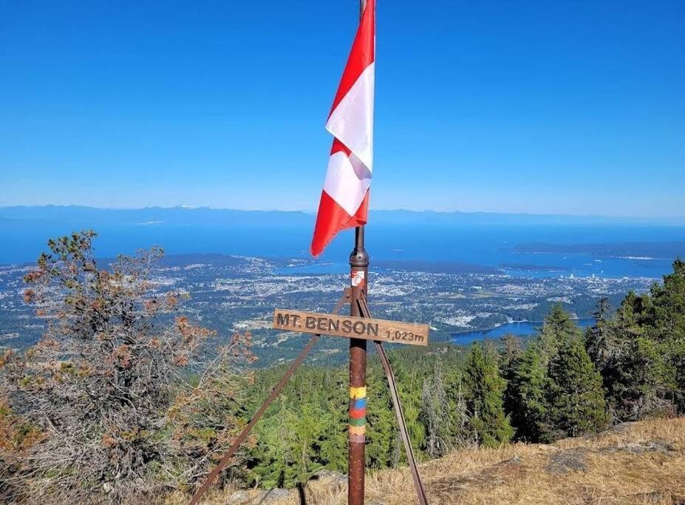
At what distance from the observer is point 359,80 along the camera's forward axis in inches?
148

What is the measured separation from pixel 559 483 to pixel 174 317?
9.50 metres

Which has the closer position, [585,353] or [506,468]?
[506,468]

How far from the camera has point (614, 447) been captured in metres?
7.50

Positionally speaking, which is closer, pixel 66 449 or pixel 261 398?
pixel 66 449

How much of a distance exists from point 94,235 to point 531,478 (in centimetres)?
962

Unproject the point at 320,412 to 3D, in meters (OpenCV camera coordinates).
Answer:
(-1.64, 11.83, 31.86)

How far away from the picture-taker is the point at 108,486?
27.2ft

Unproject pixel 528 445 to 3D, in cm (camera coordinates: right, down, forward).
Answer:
(395, 410, 912)

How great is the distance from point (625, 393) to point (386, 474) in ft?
67.7

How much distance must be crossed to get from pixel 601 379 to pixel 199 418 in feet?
66.0

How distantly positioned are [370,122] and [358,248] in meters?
1.12

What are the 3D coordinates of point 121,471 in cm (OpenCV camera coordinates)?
(-435, 431, 847)

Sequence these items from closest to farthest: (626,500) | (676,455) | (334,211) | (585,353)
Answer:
(334,211), (626,500), (676,455), (585,353)

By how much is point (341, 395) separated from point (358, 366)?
26.8 m

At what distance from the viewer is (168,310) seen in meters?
10.0

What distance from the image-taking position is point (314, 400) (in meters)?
36.7

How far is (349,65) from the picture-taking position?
3764 mm

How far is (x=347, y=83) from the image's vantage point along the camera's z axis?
377 centimetres

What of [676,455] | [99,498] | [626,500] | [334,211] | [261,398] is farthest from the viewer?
[261,398]

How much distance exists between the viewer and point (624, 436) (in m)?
8.26

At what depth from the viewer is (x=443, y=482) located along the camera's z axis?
21.9 ft
